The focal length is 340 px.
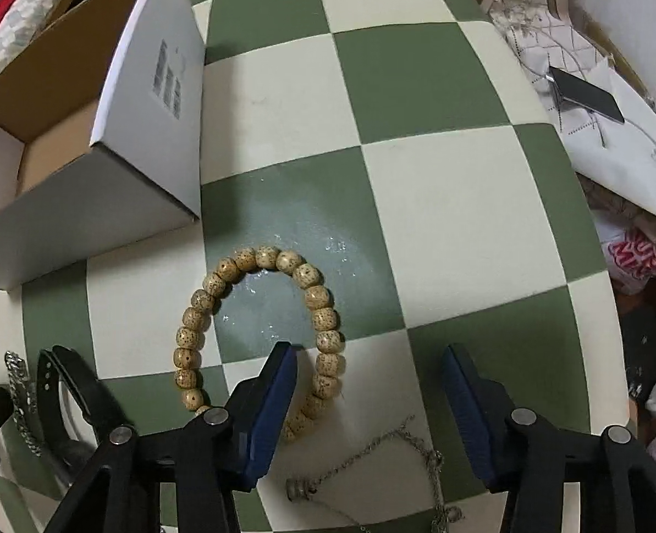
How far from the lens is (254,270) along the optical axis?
13.5 cm

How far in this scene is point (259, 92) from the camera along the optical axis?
5.96 inches

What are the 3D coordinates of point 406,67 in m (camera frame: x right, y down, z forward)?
(0.036, -0.100, 0.146)

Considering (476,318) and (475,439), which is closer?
(475,439)

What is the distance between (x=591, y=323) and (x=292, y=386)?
12.9 centimetres

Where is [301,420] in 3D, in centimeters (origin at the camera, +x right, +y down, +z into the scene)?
(-1.1, 5.7, 11.8)

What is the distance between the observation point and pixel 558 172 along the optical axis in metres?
0.128

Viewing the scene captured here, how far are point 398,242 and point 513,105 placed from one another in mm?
95

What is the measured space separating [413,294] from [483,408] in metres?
0.058

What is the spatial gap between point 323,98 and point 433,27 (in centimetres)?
8.2

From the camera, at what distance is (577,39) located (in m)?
0.411

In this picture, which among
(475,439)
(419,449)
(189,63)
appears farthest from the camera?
(189,63)

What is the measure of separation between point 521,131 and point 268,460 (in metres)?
0.168

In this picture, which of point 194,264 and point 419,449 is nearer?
point 419,449

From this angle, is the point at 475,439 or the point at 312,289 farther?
the point at 312,289

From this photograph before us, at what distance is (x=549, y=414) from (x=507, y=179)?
0.105 metres

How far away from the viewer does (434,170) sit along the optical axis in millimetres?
134

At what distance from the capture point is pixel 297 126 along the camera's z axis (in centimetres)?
14.5

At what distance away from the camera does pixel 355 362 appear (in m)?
0.124

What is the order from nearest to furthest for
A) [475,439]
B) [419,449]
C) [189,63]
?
[475,439] < [419,449] < [189,63]

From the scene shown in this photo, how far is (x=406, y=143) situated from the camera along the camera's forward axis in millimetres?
138

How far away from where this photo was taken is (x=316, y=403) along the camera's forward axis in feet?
0.392

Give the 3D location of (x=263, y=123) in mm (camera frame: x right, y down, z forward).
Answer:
(-32, -66, 147)
